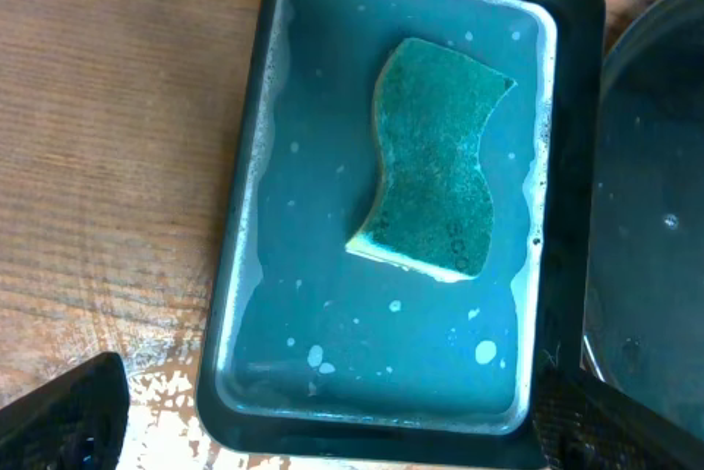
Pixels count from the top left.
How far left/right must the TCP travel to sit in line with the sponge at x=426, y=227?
right by 4.9 centimetres
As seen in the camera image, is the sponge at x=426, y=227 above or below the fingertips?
above
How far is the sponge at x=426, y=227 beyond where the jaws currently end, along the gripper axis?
14.3 centimetres
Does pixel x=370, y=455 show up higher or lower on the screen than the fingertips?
lower
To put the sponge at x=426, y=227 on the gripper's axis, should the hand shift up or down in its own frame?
down
